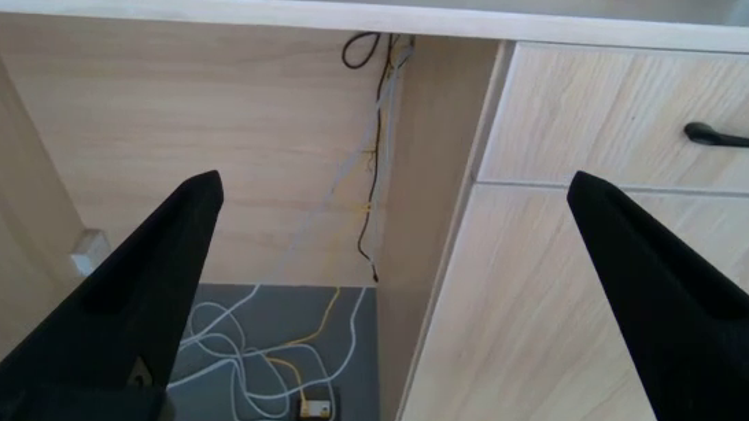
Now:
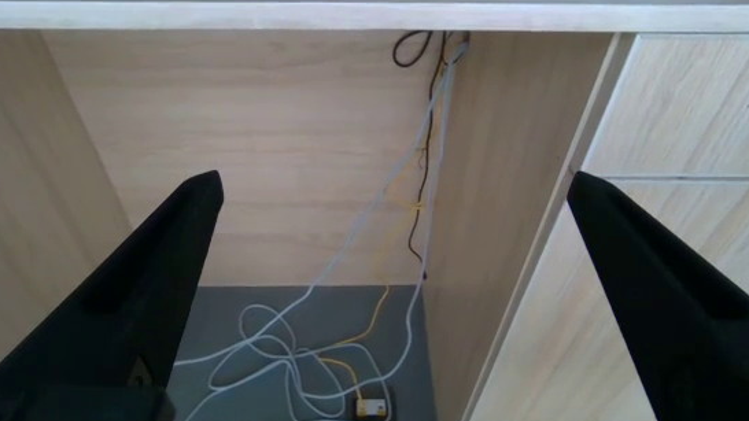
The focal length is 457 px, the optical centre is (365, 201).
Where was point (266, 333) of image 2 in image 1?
[214, 332]
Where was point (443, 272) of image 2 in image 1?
[388, 274]
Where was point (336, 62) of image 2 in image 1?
[285, 61]
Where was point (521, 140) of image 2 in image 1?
[441, 144]
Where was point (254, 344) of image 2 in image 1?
[202, 342]
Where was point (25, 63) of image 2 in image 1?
out of view
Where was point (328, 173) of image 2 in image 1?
[279, 172]
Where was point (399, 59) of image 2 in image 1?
[349, 61]
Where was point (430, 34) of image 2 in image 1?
[377, 37]
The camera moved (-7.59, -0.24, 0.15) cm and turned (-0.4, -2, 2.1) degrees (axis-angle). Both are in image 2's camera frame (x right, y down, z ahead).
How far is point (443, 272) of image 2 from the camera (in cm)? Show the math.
Same point in image 1: (388, 274)
Lens distortion: small
Corrected for the turn = (388, 274) rotated by (0.4, 2, -2.1) degrees = (407, 270)
Disparity in x = 407 - 443 = -36 px
Pixels from centre = 407 - 365 = 42 px
Depth = (focal length * move right - pixels from centre * move ahead) / disparity = (457 * (-7.59) - 42 * 0.15) / (-36) = (-3468.63 - 6.3) / (-36) = -3474.93 / (-36) = 96.5 cm
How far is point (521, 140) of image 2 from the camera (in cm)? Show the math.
Same point in image 1: (441, 144)
Lens distortion: small
Corrected for the turn = (441, 144) rotated by (0.4, 2, -2.1) degrees = (455, 137)
Disparity in x = 455 - 521 = -66 px
Pixels from centre = 455 - 365 = 90 px
Depth = (focal length * move right - pixels from centre * move ahead) / disparity = (457 * (-7.59) - 90 * 0.15) / (-66) = (-3468.63 - 13.5) / (-66) = -3482.13 / (-66) = 52.8 cm
